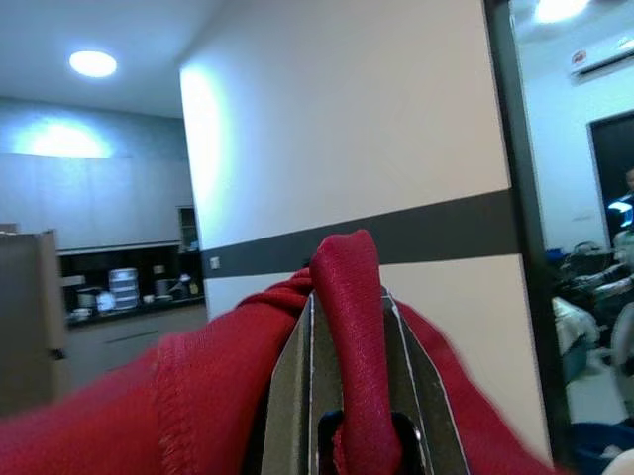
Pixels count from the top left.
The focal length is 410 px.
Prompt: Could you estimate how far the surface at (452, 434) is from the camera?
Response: around 6 cm

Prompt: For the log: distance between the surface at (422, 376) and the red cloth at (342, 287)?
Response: around 2 cm

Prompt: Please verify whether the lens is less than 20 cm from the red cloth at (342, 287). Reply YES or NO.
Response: YES

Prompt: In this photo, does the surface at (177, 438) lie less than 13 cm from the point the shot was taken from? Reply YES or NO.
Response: YES

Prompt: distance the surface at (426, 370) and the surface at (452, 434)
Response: around 1 cm

